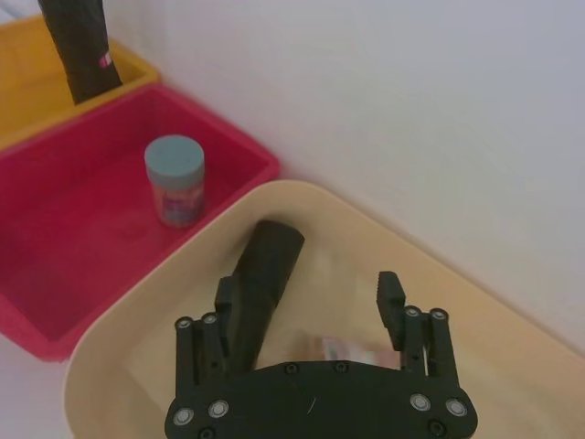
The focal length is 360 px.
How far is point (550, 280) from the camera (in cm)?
25.8
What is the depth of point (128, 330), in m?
0.255
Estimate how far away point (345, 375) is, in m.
0.114
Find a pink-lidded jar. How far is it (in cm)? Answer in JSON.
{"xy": [343, 350], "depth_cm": 29.8}
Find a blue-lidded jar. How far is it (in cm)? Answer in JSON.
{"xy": [178, 178], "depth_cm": 29.5}
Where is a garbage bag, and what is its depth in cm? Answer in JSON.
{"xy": [77, 41], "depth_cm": 31.9}
